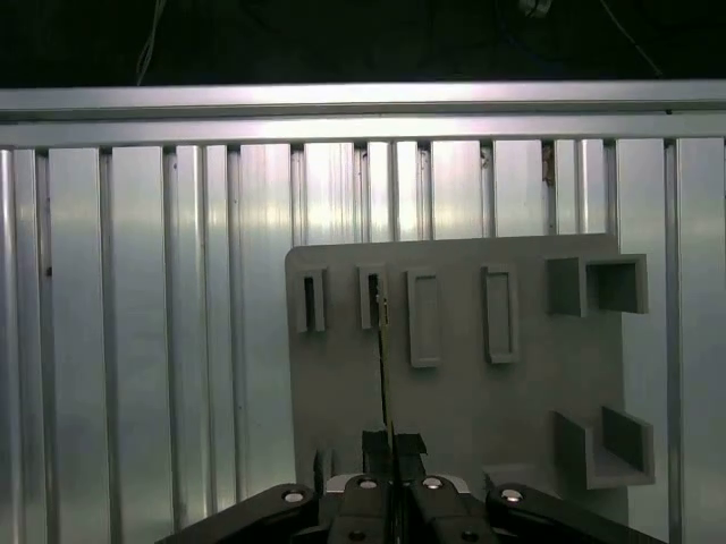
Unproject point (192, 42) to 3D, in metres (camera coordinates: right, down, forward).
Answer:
(-0.413, -0.579, 1.091)

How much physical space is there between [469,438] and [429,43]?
1070mm

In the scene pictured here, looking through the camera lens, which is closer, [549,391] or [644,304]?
[644,304]

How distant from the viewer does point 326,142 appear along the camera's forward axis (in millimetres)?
285

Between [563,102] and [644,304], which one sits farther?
[563,102]

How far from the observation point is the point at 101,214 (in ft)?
0.920

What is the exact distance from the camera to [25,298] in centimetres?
27.8

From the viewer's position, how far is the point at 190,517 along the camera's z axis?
0.921 feet

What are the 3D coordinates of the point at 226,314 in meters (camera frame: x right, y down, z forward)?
(-0.084, 0.023, 0.282)

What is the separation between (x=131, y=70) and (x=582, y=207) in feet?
3.800

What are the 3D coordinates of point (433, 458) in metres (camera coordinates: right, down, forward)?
(0.045, 0.111, 0.277)

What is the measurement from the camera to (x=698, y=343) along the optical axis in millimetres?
287

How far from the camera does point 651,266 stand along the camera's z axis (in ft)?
0.940

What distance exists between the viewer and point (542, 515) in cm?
9.9

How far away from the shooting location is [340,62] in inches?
43.11

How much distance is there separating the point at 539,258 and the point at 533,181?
50mm

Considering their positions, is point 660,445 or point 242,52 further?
point 242,52

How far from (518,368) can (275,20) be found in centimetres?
111.4

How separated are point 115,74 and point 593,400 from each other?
123.7 centimetres

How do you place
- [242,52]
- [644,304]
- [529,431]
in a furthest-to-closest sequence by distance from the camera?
[242,52] → [529,431] → [644,304]

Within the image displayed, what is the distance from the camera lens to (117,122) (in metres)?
0.281

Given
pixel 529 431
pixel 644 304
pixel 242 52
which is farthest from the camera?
pixel 242 52

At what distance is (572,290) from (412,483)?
0.575 feet
